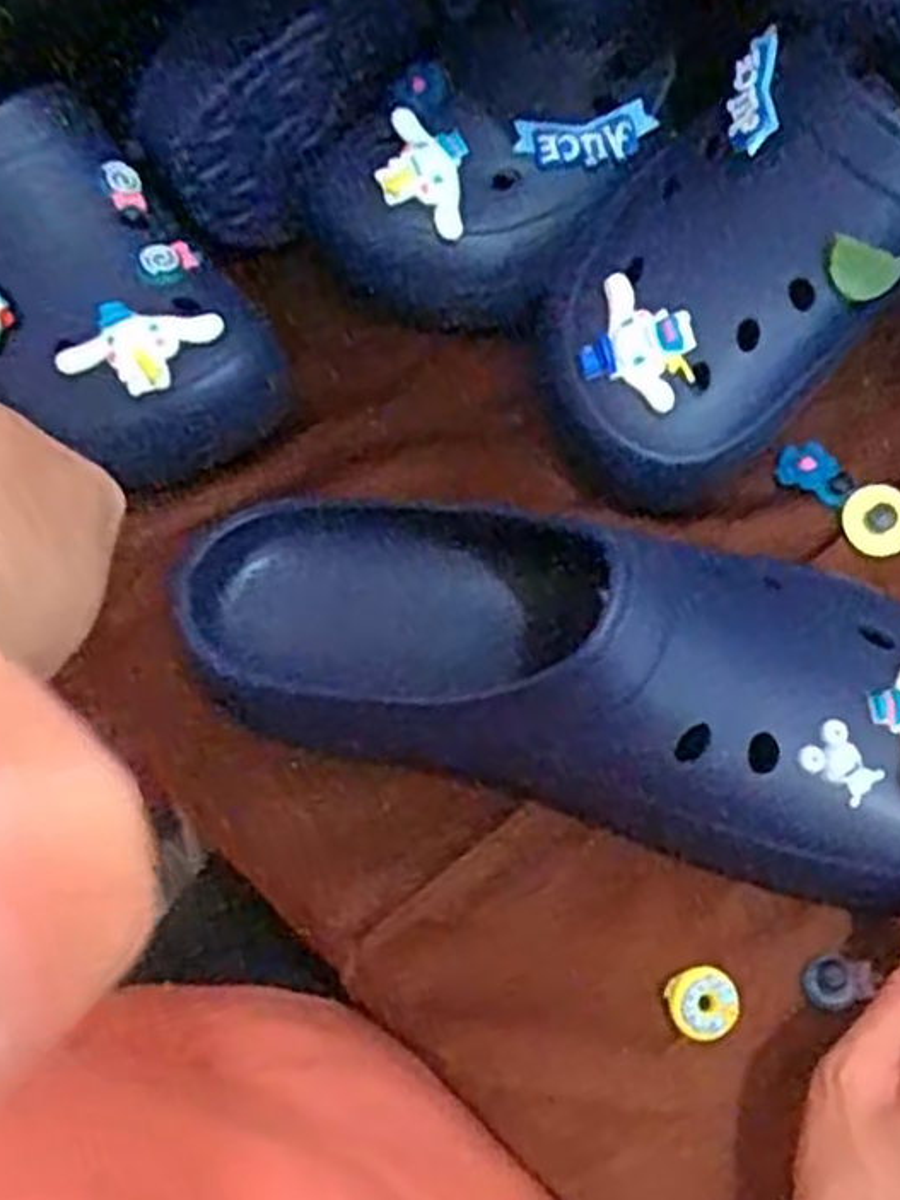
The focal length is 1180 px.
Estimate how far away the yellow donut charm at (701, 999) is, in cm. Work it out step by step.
Edges: (663, 1002), (741, 1002)
Real size ~ 2.6 cm
Size in the image = 741 - 663 = 78 px
Depth = focal length * real size / size in the image = 1180 * 2.6 / 78 = 39.3 cm
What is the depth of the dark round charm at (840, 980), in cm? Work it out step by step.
Edges: (800, 981), (879, 981)
Real size ~ 2.8 cm
Size in the image = 879 - 800 = 79 px
Depth = focal length * real size / size in the image = 1180 * 2.8 / 79 = 41.8 cm
